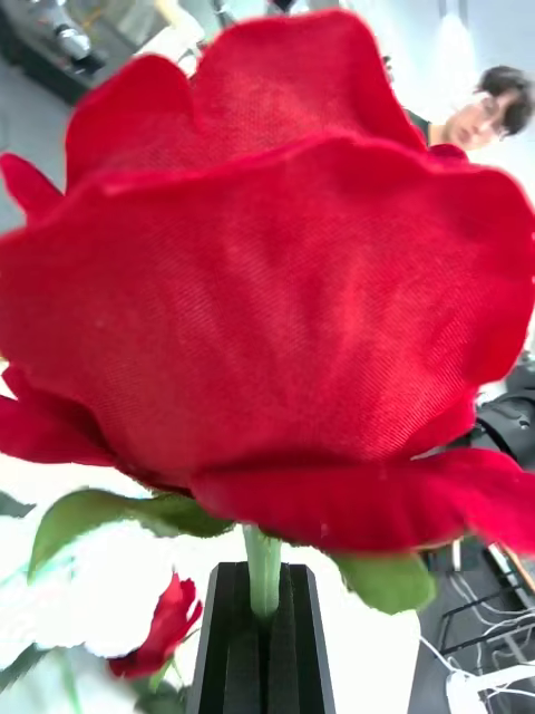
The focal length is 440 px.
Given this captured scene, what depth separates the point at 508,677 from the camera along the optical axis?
7.991ft

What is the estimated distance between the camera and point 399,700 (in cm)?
64.5

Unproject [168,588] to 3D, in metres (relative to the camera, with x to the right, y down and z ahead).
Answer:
(-0.081, 0.196, 0.367)

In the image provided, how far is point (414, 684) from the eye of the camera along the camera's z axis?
2210 millimetres

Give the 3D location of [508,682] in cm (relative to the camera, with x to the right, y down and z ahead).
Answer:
(137.2, 183.2, 243.7)

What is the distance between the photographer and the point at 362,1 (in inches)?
149.70

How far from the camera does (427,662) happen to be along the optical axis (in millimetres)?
2453

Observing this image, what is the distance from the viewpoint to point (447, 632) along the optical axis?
2.91 meters

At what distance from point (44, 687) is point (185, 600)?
11.4cm

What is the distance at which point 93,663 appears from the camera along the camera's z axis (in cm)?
34.3

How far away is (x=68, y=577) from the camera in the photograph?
0.28m

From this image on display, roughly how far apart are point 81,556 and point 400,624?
0.72 meters

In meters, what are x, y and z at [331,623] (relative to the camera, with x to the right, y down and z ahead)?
(0.096, 0.384, 0.626)

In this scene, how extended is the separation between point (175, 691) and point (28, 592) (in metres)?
0.18

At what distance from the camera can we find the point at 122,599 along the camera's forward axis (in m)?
0.28

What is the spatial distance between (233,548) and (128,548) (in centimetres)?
27.1

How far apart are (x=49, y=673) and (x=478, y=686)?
2995 mm
